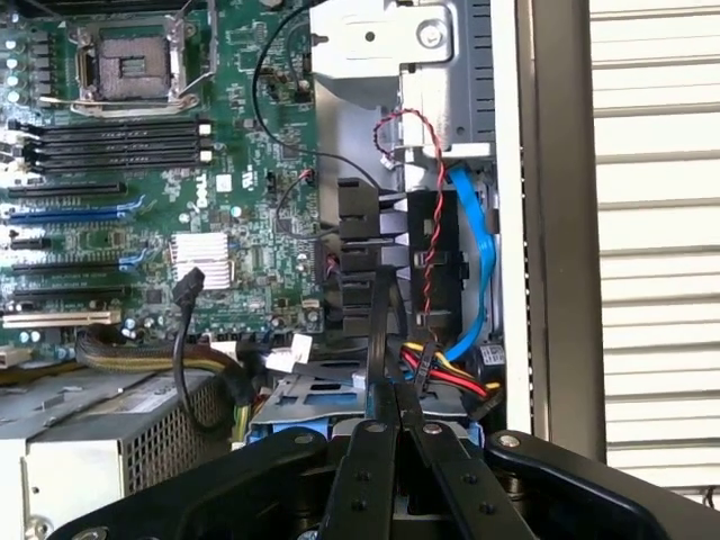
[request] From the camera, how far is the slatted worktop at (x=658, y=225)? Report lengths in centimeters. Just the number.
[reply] 37.3
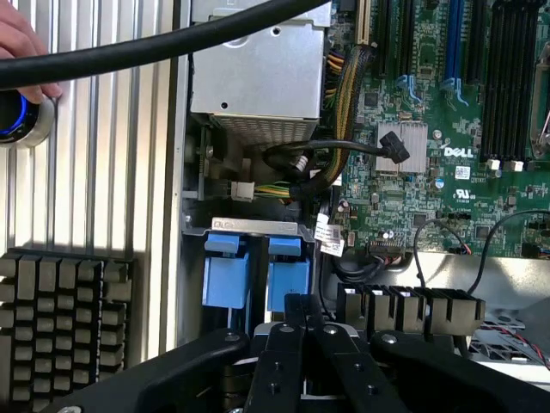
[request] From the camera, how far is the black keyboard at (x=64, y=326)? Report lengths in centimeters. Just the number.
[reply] 30.9
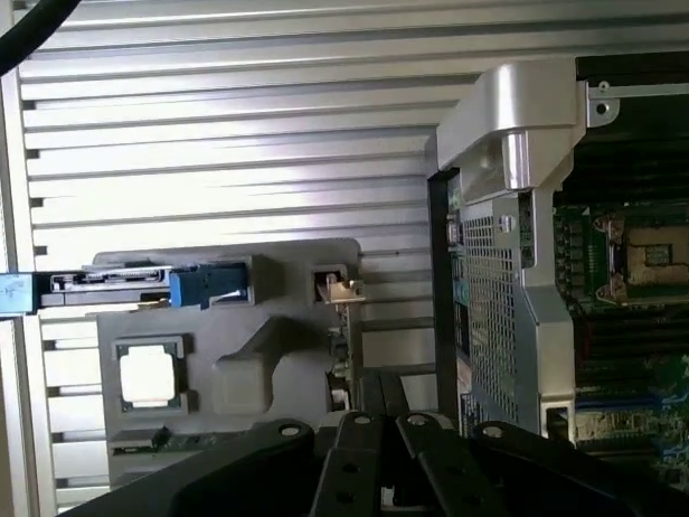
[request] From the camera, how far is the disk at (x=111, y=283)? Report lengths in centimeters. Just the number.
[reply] 21.3
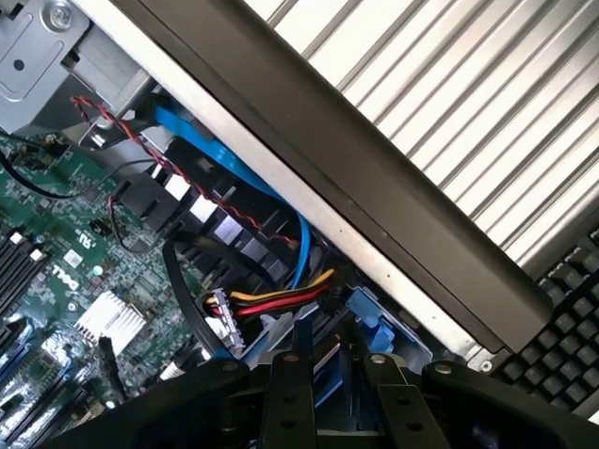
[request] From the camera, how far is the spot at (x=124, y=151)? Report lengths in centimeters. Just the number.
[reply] 31.6
